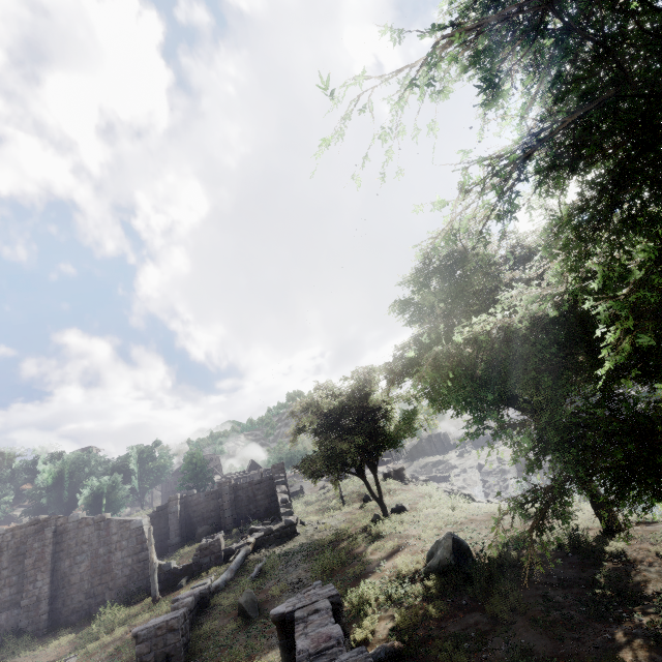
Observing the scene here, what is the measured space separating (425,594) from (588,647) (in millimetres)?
4689

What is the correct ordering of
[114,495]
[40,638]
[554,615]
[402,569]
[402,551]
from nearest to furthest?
[554,615] < [402,569] < [402,551] < [40,638] < [114,495]

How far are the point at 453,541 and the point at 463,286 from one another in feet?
30.5

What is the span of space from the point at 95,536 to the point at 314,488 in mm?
32681

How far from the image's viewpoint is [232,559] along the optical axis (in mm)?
20531

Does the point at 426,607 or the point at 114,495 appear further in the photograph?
the point at 114,495

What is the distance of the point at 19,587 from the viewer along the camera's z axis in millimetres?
18828

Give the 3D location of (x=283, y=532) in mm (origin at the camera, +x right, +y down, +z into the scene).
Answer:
(-3064, 13096, 21547)

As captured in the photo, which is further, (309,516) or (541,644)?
(309,516)

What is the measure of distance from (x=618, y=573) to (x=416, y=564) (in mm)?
6010

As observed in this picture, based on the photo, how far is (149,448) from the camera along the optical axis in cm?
6109

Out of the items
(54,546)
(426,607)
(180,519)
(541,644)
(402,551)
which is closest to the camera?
(541,644)

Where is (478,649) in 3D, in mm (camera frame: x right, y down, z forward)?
(3349, 7226, 7520)

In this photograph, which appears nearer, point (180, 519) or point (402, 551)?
point (402, 551)

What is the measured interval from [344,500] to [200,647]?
61.5 feet

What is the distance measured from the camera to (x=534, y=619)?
7727 millimetres

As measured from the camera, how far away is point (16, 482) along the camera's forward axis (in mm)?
77250

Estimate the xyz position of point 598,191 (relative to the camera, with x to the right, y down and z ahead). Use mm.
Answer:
(1462, -761, 1810)

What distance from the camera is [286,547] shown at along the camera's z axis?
20.0m

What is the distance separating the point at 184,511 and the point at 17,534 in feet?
38.4

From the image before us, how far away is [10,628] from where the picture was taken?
58.4ft

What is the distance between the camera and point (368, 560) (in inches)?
571

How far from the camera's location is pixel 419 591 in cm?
1048
